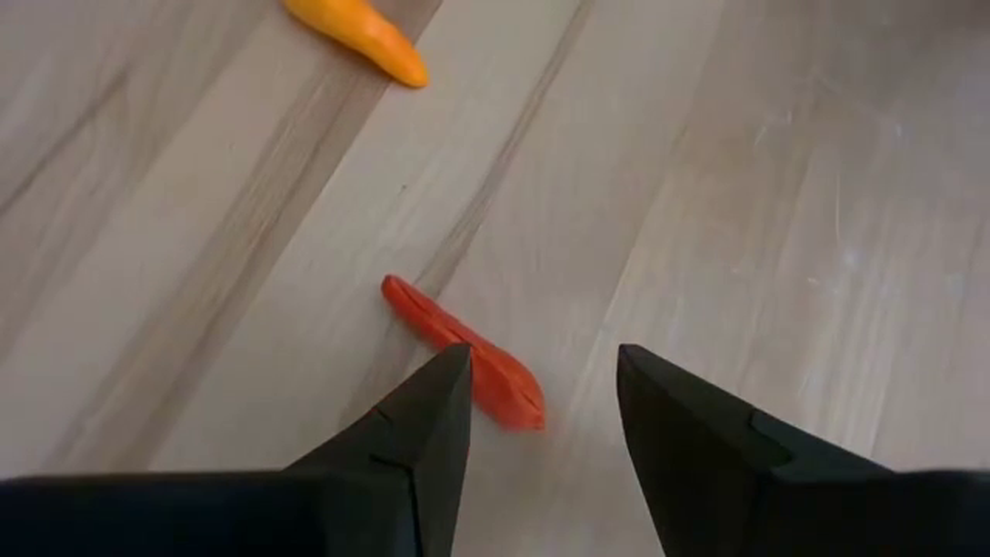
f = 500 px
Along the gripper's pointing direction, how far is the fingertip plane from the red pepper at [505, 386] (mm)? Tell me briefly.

The gripper's remaining advance to be level with the red pepper at [505, 386] is 20 mm.

